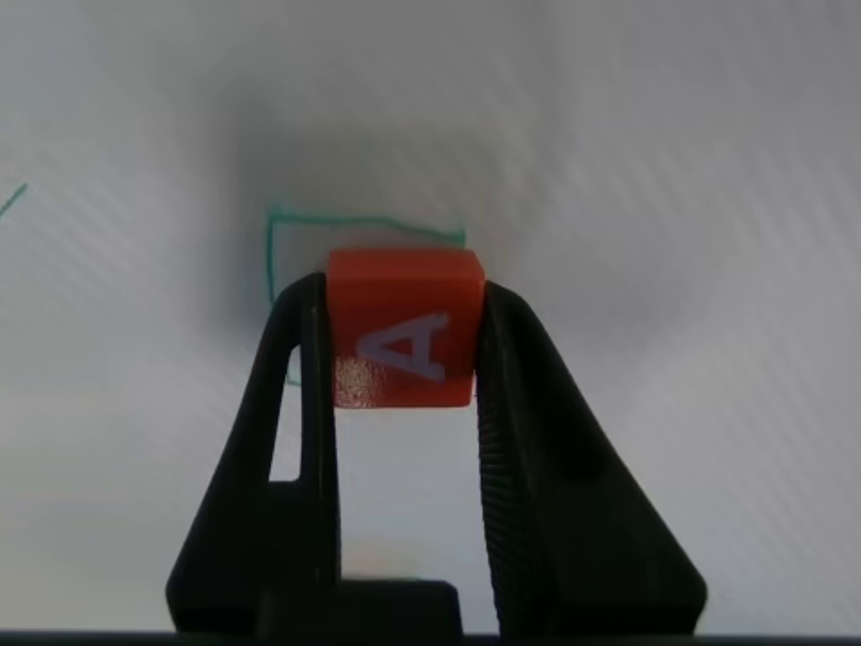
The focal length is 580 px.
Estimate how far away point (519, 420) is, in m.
0.087
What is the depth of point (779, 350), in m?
0.132
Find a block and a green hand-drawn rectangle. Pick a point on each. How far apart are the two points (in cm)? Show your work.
Block: pixel (404, 332), depth ≈ 10.9 cm
Green hand-drawn rectangle: pixel (278, 234), depth ≈ 11.8 cm
Gap in the image plane ≈ 3.2 cm
Depth gap = 11.8 − 10.9 = 0.9 cm
Distance = √(gap in the image plane² + depth gap²) = √(3.2² + 0.9²) = 3.3 cm
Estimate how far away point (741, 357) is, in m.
0.133
